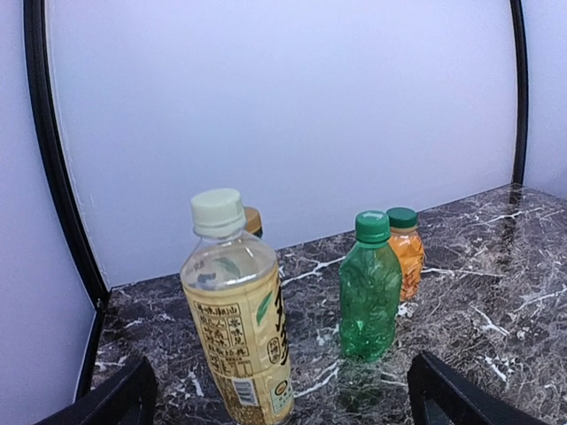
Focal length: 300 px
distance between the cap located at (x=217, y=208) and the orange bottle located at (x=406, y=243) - 263 millimeters.
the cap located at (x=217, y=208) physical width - 29 millimeters.
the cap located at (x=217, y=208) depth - 161 millimeters.
